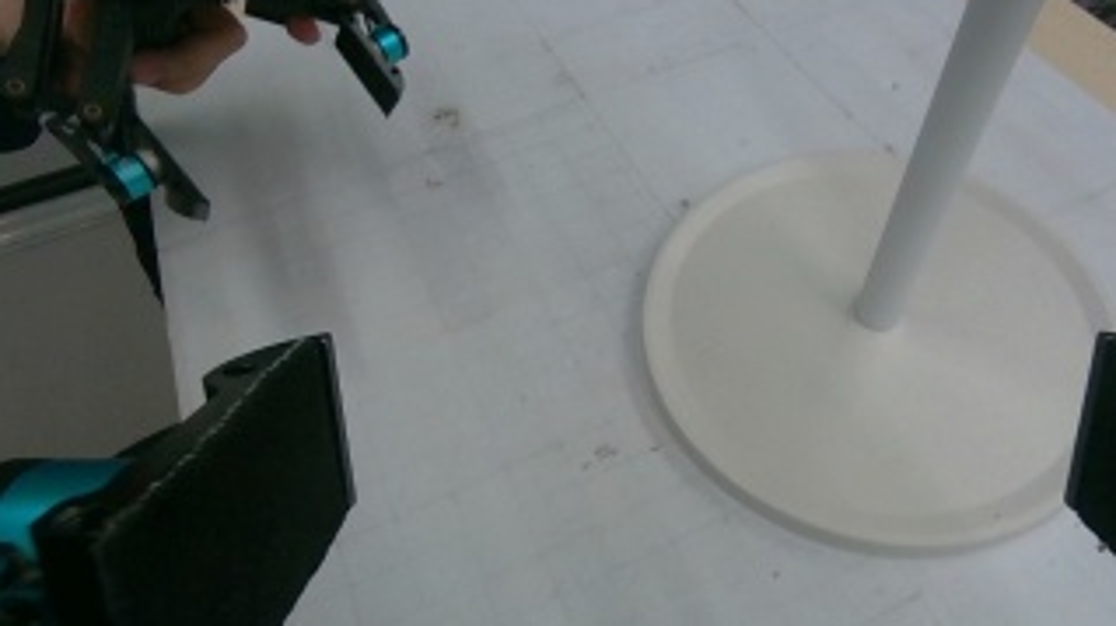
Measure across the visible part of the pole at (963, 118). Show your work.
Real span ≈ 1.9 cm
Opposite edges: (931, 104), (985, 128)
Span in the image = √((985 − 931)² + (128 − 104)²) = 59 px
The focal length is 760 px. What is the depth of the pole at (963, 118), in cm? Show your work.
Depth = focal length × real span ÷ span in the image = 760 × 1.9 ÷ 59 = 24.5 cm
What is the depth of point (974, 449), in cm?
30.0
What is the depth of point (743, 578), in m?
0.28
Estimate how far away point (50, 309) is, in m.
1.19
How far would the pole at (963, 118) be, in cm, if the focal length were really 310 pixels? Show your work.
Depth = focal length × real span ÷ span in the image = 310 × 1.9 ÷ 59 = 10.0 cm
